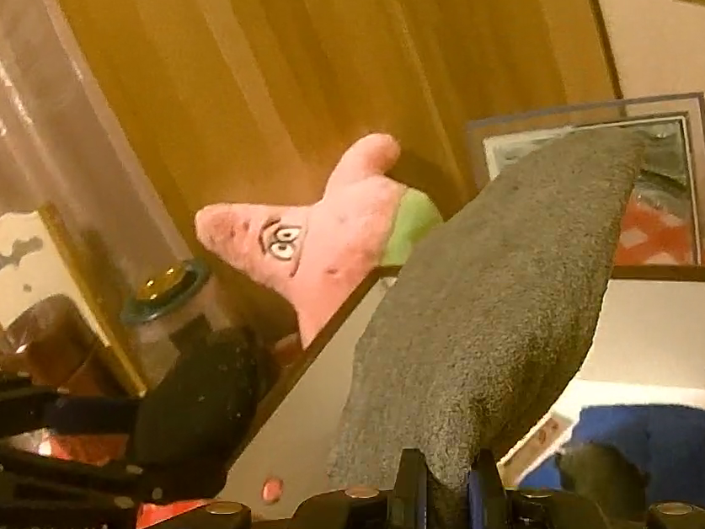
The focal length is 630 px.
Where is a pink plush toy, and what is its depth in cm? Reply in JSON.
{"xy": [312, 253], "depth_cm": 56.0}
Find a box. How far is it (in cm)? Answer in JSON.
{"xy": [701, 336], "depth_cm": 40.6}
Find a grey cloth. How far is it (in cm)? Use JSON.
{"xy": [486, 325], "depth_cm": 13.5}
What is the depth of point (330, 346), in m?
0.480
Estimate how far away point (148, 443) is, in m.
0.232
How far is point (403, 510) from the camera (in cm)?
9.4
